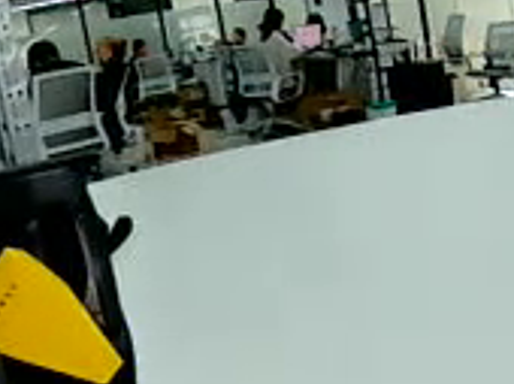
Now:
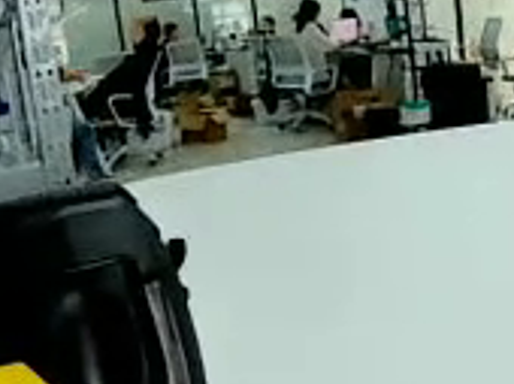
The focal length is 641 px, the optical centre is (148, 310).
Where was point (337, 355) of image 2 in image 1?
[235, 281]
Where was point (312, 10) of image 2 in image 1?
[277, 18]
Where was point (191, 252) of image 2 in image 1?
[135, 231]
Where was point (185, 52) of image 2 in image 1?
[154, 67]
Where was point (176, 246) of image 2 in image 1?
[123, 222]
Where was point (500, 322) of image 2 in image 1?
[368, 252]
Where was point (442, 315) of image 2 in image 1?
[323, 251]
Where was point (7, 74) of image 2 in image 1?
out of view
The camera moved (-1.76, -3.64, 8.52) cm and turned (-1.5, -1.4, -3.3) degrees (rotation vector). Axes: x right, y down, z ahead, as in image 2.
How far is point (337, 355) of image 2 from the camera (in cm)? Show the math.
In image 1: (235, 281)
Lens distortion: too large to triangulate
Estimated depth ≈ 22.9 cm
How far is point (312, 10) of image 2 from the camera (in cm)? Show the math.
In image 1: (277, 18)
Lens distortion: too large to triangulate
Estimated depth ≈ 513.2 cm
